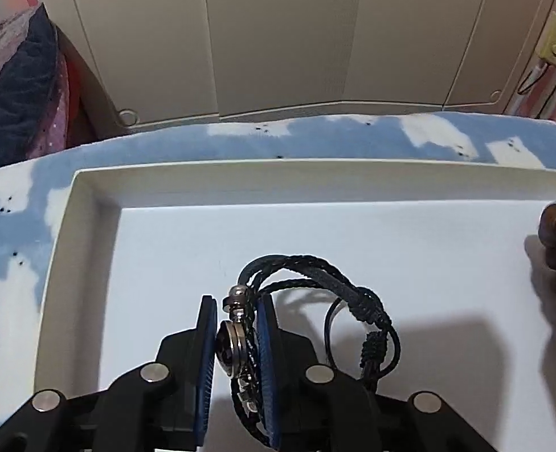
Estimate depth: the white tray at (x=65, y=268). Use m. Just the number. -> 0.132
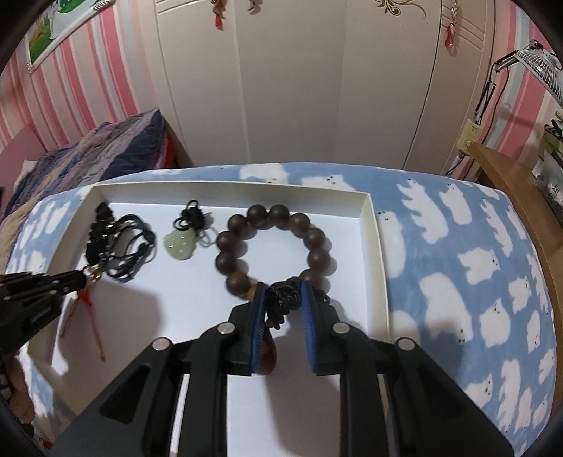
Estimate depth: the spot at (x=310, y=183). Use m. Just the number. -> 0.231
